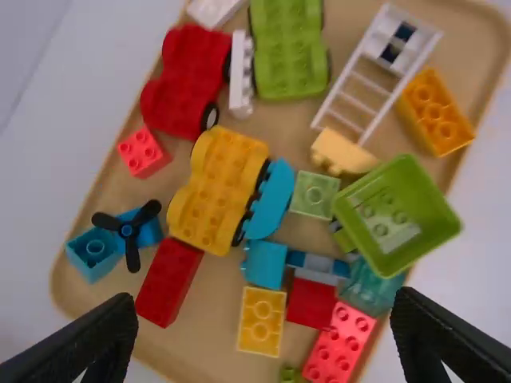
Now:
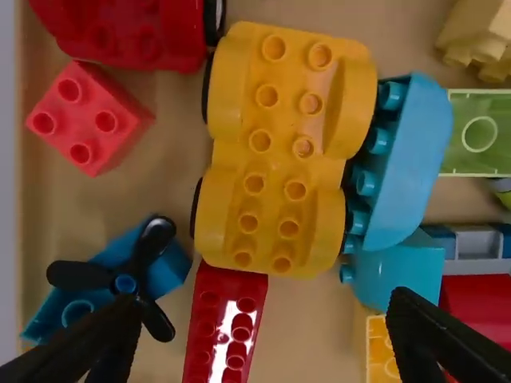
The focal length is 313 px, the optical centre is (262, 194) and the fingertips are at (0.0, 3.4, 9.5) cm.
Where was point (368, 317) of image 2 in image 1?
[245, 287]
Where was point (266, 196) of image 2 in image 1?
[208, 202]
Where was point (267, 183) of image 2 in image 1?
[209, 196]
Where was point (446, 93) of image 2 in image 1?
[298, 171]
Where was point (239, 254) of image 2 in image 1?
[186, 229]
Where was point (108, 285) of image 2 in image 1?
[118, 229]
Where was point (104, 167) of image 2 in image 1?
[140, 173]
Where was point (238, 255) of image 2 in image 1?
[185, 230]
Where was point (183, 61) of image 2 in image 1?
[189, 135]
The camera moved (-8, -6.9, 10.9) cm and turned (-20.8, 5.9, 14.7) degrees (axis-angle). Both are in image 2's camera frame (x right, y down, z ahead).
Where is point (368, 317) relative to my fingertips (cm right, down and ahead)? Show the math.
Same point in image 1: (245, 287)
Lens distortion: small
With the camera's turn undone = (245, 287) rotated by (20.8, -5.9, -14.7) degrees = (223, 177)
Disparity in x = 223 - 368 = -145 px
Pixels from centre = 223 - 262 = -39 px
Depth = (focal length · move right - pixels from centre · move ahead) / disparity = (313 · (-8) - (-39) · 10.9) / (-145) = (-2504 - (-425.1)) / (-145) = -2078.9 / (-145) = 14.3 cm
Right of the camera = (x - centre x) · depth / focal length = (368 - 262) · 14.3 / 313 = 4.8 cm
Down from the camera = (y - centre y) · depth / focal length = (317 - 194) · 14.3 / 313 = 5.6 cm
Offset = (right, down, depth) - fingertips = (4.8, 5.6, 14.3) - (0.0, 3.4, 9.5) = (4.8, 2.2, 4.8) cm
Between the fingers? no
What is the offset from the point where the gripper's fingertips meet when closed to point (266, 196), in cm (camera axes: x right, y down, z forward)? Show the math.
Same point in image 1: (208, 202)
Lens distortion: small
With the camera's turn undone = (208, 202) rotated by (20.8, -5.9, -14.7) degrees = (159, 104)
Disparity in x = 159 - 266 = -107 px
Pixels from centre = 159 - 262 = -103 px
Depth = (focal length · move right - pixels from centre · move ahead) / disparity = (313 · (-8) - (-103) · 10.9) / (-107) = (-2504 - (-1122.7)) / (-107) = -1381.3 / (-107) = 12.9 cm
Right of the camera = (x - centre x) · depth / focal length = (266 - 262) · 12.9 / 313 = 0.2 cm
Down from the camera = (y - centre y) · depth / focal length = (196 - 194) · 12.9 / 313 = 0.1 cm
Offset = (right, down, depth) - fingertips = (0.2, 0.1, 12.9) - (0.0, 3.4, 9.5) = (0.2, -3.3, 3.4) cm
Between the fingers? no
